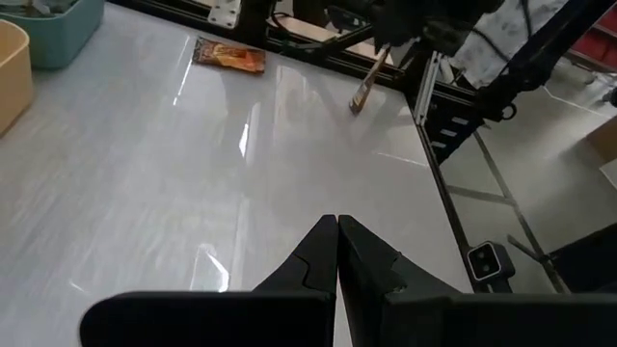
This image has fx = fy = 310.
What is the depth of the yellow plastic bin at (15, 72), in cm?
33.0
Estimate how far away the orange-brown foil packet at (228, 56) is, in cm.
53.0
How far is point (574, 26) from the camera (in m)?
0.621
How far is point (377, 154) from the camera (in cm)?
53.9
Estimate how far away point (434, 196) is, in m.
0.523
